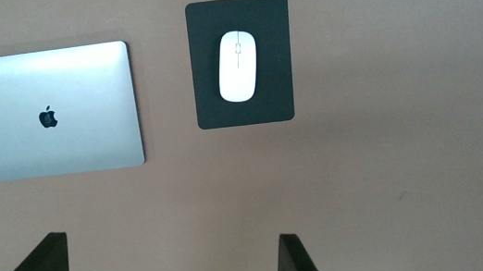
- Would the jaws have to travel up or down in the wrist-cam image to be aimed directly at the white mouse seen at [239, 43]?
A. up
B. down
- A
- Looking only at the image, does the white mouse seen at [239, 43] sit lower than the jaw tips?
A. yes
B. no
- B
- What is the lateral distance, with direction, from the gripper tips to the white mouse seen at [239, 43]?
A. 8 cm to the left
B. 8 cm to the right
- B
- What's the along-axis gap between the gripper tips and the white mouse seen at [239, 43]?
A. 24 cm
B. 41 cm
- B
